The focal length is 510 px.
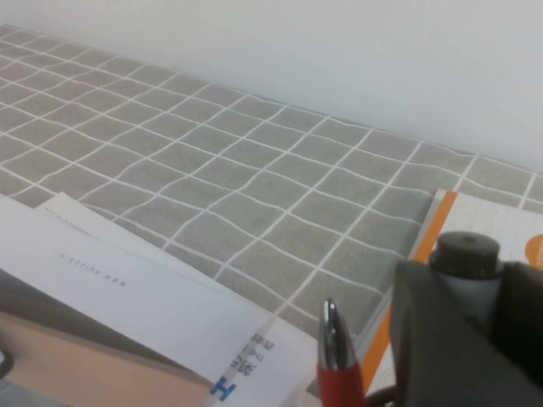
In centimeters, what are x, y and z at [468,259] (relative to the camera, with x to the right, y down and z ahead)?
(4.2, 1.1, 10.7)

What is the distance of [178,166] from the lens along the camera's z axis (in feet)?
1.420

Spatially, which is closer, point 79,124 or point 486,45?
point 486,45

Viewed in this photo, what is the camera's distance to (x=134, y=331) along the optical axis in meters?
0.254

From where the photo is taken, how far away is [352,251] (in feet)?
1.141

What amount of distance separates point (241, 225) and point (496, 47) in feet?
0.801

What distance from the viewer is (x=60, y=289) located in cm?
27.6

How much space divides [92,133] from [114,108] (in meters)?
0.053

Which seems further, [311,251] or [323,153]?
[323,153]

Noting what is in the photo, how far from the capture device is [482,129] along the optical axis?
0.446 metres

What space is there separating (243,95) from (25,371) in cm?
37.2

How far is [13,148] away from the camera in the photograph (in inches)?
18.08

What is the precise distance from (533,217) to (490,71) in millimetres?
127

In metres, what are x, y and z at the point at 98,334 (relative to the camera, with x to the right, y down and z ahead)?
(-0.082, 0.062, 0.256)

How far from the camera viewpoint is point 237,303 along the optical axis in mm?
268

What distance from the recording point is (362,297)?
1.030ft

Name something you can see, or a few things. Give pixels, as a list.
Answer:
- red pen (339, 361)

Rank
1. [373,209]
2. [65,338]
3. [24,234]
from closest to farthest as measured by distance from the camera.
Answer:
[65,338] → [24,234] → [373,209]
